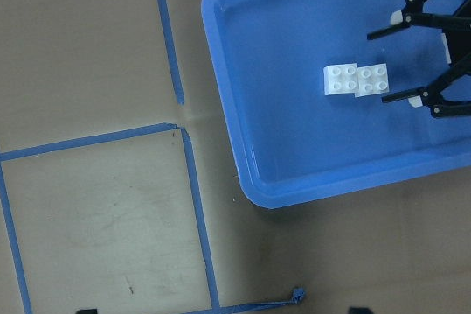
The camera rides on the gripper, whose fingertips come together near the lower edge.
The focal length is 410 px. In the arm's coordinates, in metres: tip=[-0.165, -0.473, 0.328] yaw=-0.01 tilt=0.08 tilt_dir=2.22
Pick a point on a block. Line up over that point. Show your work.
Block: pixel (340, 77)
Spot straight below the gripper: (219, 199)
Gap right in the picture ≈ 0.138 m
Gap up in the picture ≈ 0.140 m
Picture right, in the arm's axes = (cos(yaw), sin(yaw)) = (cos(-0.01), sin(-0.01)) = (1.000, -0.010)
Picture up, in the arm's axes = (-sin(yaw), cos(yaw)) = (0.010, 1.000)
Move = gap right × picture right + gap up × picture up = 0.138 × (1.000, -0.010) + 0.140 × (0.010, 1.000) = (0.139, 0.139) m
Goal = tip + move = (-0.165, -0.473) + (0.139, 0.139) = (-0.026, -0.334) m
Length of the move = √(0.139² + 0.139²) = 0.197 m
Lined up to begin with (within 0.02 m)? 0.197 ≥ 0.02, so no
